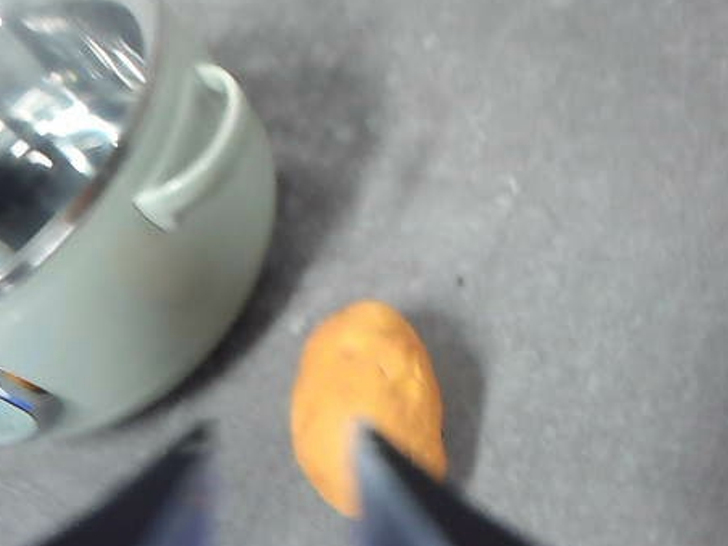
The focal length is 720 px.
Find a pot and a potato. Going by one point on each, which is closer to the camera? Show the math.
Pot: at (145, 301), depth ~ 32.5 cm
Potato: at (369, 393), depth ~ 28.6 cm
Compare the depths: 28.6 < 32.5
Closer: potato
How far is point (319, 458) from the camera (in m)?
0.29
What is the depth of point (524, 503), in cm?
29.7
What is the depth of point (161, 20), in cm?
32.5
